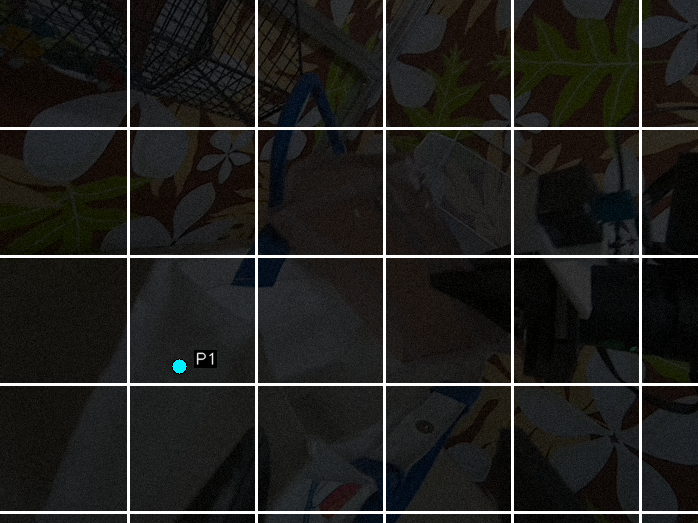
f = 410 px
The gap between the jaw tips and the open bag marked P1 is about 20 centimeters.
